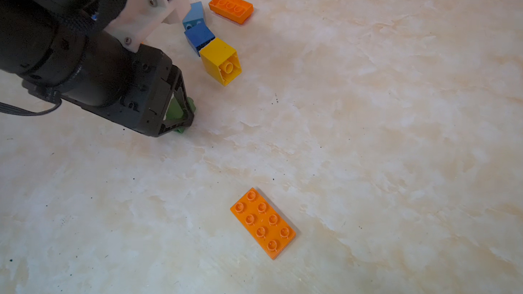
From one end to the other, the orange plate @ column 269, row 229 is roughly 6.4 cm.
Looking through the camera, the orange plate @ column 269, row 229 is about 23.4 cm away.
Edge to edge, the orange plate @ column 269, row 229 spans 3.1 cm.
